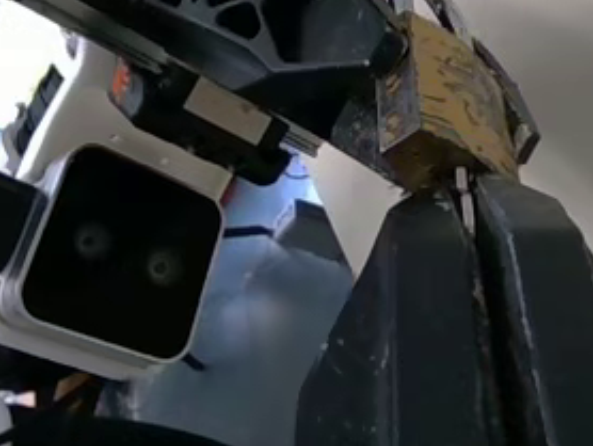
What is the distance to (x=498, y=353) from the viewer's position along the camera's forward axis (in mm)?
70

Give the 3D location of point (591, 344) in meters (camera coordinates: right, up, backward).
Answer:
(0.023, -0.009, -0.064)

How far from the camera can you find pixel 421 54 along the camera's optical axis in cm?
10.4

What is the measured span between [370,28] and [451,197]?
2.8cm

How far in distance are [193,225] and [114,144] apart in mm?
25

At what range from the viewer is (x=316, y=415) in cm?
6.5

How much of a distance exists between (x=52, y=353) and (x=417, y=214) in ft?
0.415

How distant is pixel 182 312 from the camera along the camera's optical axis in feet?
0.630

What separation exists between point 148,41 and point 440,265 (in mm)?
102

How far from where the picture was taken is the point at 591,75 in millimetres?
253

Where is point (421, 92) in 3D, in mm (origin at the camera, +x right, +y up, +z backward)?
(15, 15, -97)

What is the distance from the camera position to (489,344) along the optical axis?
6.7cm

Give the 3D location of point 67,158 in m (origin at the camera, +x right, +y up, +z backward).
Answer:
(-0.048, 0.014, -0.182)

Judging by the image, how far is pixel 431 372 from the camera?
6.4cm

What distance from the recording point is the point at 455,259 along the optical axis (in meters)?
0.073

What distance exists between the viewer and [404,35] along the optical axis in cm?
10.7

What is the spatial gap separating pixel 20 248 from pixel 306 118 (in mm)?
83
